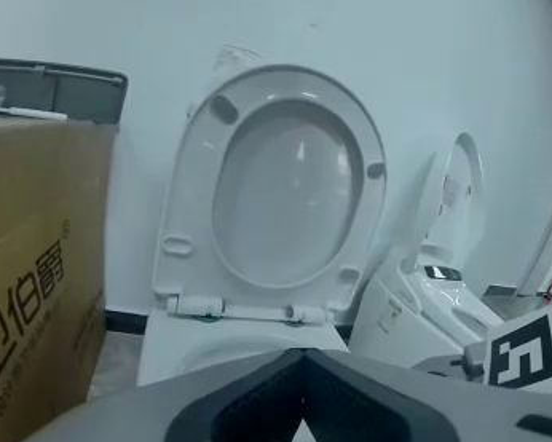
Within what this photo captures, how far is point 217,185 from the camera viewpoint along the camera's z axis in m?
0.330

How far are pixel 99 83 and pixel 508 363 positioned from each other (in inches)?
24.00

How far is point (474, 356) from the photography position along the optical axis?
0.139m

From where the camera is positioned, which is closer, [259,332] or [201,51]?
[259,332]

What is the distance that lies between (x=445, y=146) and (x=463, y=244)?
449 millimetres

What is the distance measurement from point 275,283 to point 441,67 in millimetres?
932

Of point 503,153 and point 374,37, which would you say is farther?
point 503,153

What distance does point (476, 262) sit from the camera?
3.761ft

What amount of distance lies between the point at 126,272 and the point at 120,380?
30.5cm

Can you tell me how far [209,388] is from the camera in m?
0.069

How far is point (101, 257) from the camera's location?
0.570 meters

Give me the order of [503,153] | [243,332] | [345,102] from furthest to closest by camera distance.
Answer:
[503,153]
[243,332]
[345,102]

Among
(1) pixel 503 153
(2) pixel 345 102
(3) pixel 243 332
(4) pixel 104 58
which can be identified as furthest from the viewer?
(1) pixel 503 153

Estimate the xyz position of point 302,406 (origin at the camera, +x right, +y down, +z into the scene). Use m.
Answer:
(0.010, 0.082, 0.091)

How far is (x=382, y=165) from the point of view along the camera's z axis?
0.398 metres

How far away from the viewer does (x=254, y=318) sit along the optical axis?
0.413 meters

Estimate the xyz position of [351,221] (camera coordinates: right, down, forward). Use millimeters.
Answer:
(133, 0, 410)

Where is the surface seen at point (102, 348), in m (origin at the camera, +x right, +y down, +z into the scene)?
(-0.522, 0.372, 0.593)

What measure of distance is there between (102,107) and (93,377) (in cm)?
66.3

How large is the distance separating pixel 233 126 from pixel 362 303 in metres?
0.790

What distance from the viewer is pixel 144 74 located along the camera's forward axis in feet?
1.617

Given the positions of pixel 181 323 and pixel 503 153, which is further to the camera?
pixel 503 153

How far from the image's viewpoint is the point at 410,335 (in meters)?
0.612
